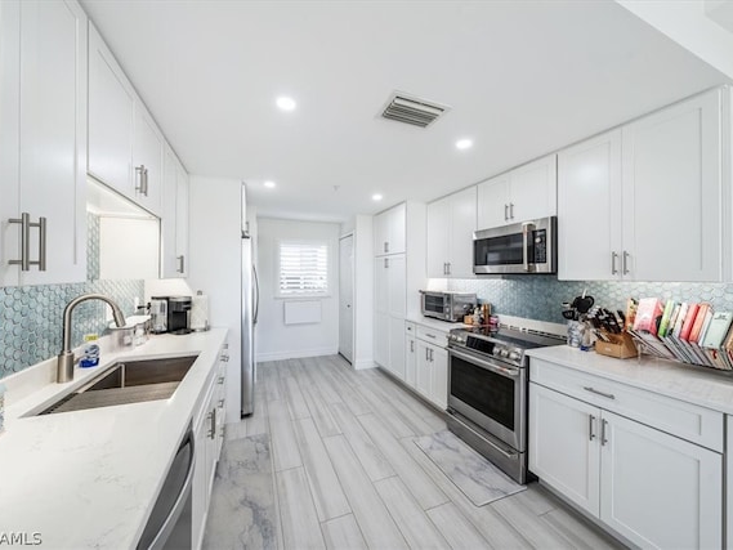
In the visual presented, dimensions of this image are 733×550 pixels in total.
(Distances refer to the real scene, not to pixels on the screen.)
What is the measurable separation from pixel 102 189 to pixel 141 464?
1.12 meters

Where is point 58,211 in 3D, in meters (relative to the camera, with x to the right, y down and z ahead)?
(-0.94, -0.19, 0.90)

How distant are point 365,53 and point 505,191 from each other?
73.1 inches

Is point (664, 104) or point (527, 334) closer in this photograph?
point (664, 104)

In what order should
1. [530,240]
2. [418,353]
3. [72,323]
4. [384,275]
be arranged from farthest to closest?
[384,275] → [418,353] → [530,240] → [72,323]

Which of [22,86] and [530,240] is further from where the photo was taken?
[530,240]

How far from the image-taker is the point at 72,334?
5.30 ft

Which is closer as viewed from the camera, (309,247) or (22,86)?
(22,86)

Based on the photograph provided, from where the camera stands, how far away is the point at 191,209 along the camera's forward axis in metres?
2.82

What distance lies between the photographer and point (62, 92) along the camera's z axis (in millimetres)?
927

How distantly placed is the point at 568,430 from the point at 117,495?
7.11 feet

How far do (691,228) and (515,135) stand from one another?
42.1 inches

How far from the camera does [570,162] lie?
84.4 inches

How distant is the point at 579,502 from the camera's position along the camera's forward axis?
1.76 metres

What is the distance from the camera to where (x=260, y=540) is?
1.62 meters

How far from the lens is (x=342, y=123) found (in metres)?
1.85

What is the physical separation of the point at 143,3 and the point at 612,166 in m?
2.49

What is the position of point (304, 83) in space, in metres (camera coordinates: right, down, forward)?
(-0.31, -0.94, 1.46)

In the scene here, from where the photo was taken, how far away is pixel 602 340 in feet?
6.48

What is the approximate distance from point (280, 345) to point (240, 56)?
4.37 meters

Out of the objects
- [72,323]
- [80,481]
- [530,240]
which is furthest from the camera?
[530,240]

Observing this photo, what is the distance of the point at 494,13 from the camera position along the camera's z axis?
1.08 meters

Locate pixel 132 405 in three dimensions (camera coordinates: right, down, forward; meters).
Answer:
(-0.96, 0.53, 1.21)
